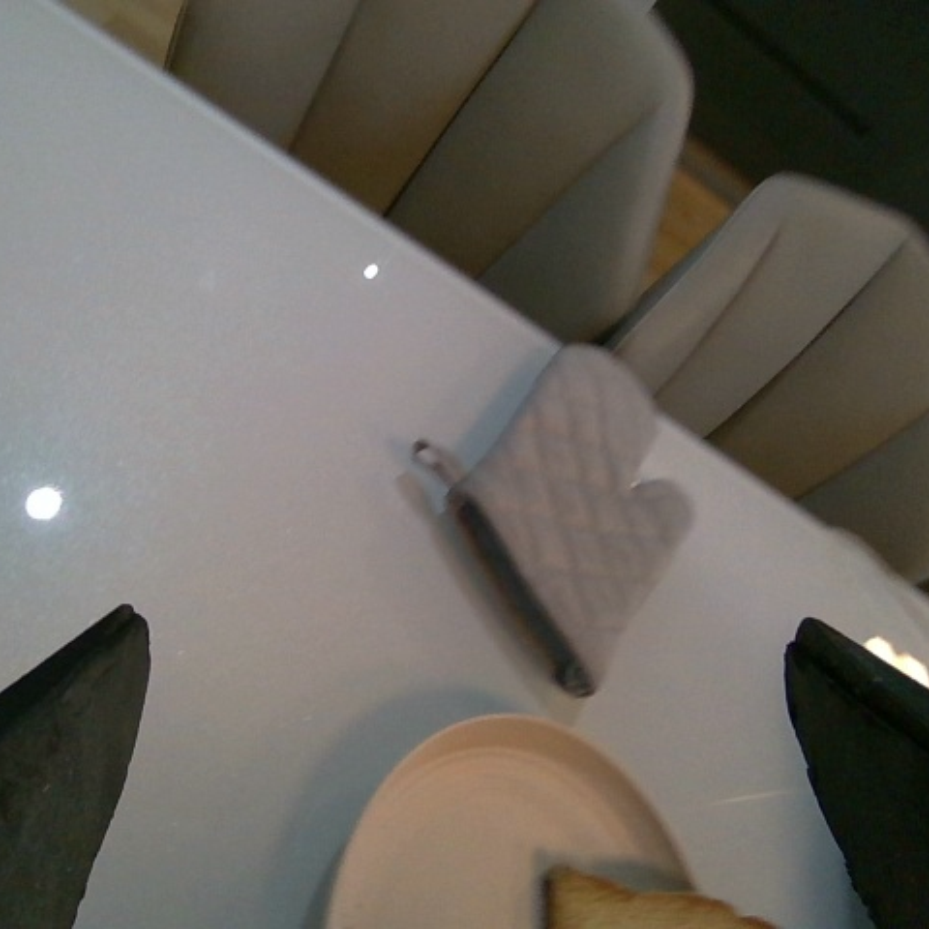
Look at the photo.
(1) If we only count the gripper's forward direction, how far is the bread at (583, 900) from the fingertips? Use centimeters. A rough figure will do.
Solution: 14 centimetres
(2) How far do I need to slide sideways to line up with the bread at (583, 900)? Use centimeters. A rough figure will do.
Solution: right 8 centimetres
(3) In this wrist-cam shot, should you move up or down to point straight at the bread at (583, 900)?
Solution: down
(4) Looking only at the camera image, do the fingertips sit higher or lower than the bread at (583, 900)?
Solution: higher
